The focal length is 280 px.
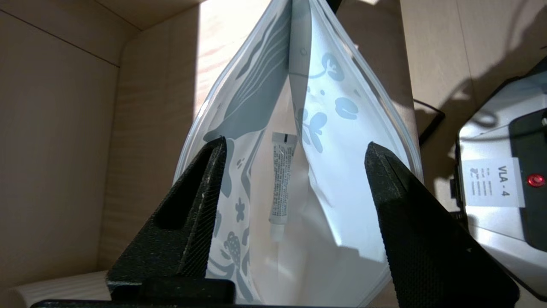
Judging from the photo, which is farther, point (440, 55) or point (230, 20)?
point (440, 55)

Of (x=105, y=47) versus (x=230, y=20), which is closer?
(x=230, y=20)

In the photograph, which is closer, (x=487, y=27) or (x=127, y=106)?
(x=127, y=106)

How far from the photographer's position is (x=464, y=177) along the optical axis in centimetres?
59.4

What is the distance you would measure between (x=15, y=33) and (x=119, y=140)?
0.147m

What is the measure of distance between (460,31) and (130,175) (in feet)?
3.269

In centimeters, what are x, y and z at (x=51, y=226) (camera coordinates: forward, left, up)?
(29.9, 24.5, -7.3)

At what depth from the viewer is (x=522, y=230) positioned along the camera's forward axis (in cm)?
53.9

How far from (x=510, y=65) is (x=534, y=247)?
52.3 centimetres

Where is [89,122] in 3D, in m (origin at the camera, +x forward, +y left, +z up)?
(0.347, 0.235, 0.046)

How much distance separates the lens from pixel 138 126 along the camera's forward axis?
0.346 metres

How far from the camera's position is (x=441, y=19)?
0.882 metres

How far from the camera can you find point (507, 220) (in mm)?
549

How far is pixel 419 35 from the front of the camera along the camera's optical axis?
907mm

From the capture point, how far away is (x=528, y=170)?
0.548 m

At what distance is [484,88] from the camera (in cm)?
79.5

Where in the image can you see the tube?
[281, 183]

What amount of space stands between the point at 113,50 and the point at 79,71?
0.188 feet
